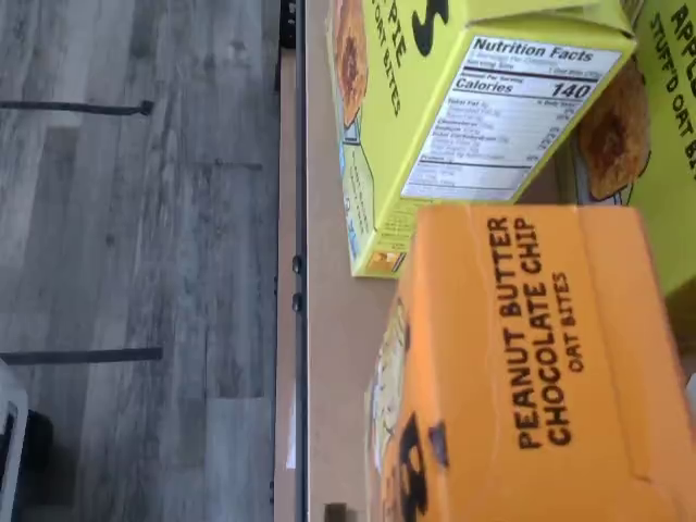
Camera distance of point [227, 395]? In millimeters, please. 983 mm
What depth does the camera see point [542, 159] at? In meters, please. 0.213 m
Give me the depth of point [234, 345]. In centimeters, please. 101.9 cm
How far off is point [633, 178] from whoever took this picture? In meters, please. 0.260 m
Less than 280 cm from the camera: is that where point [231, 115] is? yes
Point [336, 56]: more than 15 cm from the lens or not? yes
